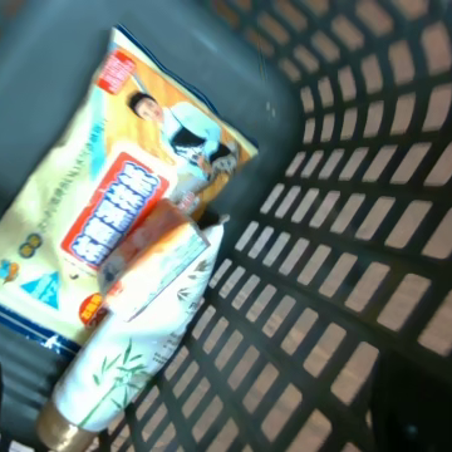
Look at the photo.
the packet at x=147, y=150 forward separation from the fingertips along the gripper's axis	20 cm.
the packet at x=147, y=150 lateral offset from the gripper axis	2 cm left.
